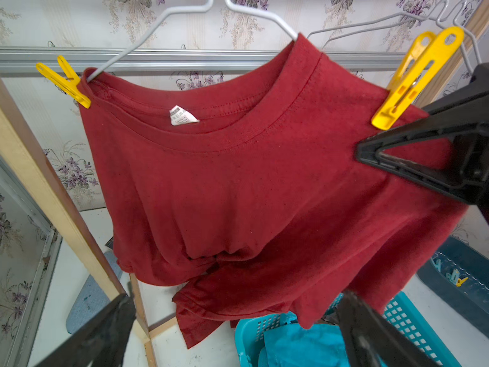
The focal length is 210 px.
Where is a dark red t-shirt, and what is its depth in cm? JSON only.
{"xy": [249, 193], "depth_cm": 22.8}
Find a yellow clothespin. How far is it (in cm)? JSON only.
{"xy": [67, 81], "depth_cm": 17.0}
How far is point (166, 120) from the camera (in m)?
0.196
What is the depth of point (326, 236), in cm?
22.9
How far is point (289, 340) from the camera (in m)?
0.347
